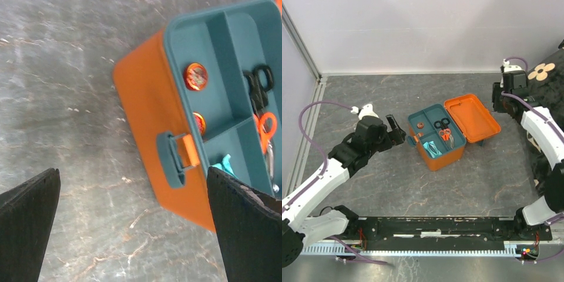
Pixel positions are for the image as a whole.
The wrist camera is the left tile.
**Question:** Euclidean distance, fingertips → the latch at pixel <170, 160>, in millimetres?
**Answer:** About 65 millimetres from the latch at pixel <170, 160>.

